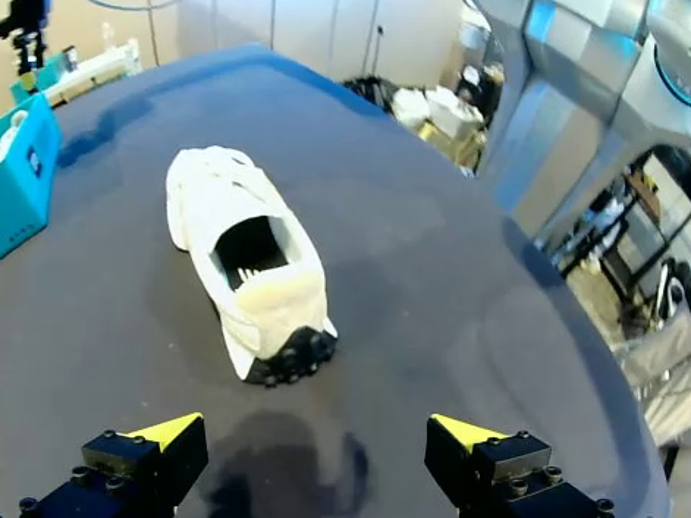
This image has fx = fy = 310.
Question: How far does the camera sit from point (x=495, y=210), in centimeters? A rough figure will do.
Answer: ~45 cm

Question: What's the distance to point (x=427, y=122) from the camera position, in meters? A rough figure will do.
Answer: ~2.35 m

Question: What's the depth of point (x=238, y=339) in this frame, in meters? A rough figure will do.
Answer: ~0.21 m

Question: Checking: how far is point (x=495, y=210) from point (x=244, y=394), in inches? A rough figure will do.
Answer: ~17 in

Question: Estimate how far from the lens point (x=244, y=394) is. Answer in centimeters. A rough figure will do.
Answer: ~23 cm

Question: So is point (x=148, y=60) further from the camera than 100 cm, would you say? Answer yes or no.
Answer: yes

